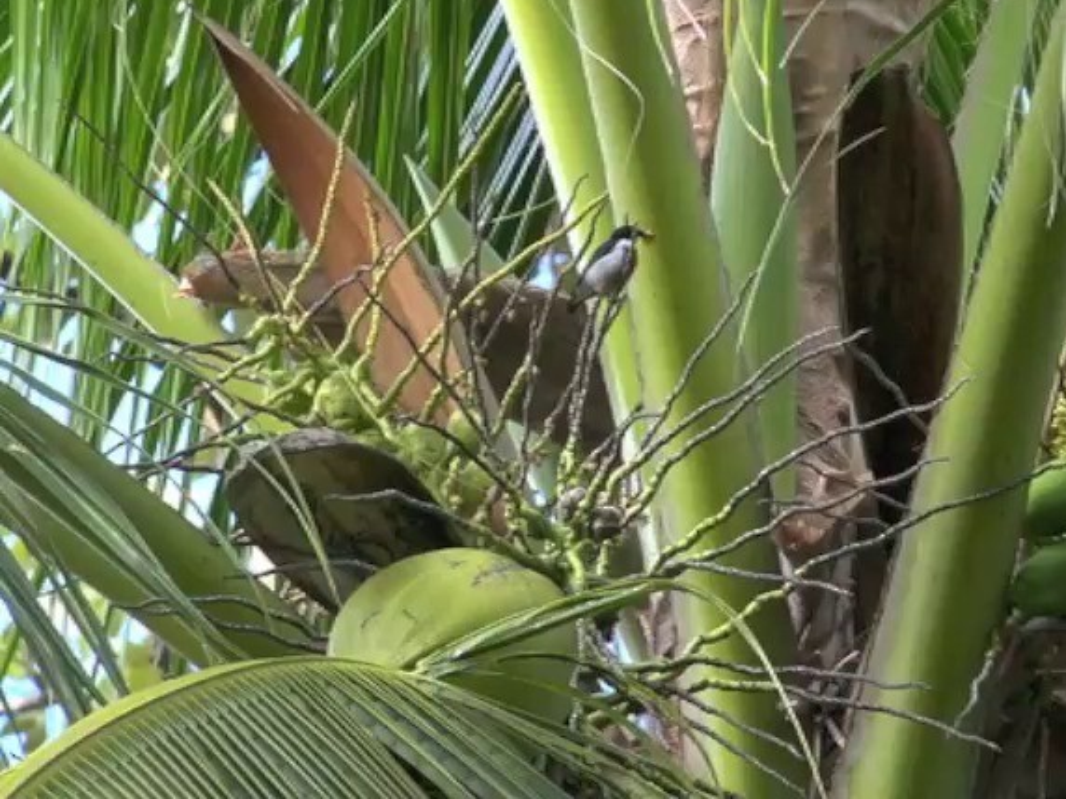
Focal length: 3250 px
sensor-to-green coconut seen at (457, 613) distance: 2.78 m
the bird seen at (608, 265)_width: 0.04 m
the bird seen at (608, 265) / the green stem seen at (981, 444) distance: 0.40 m
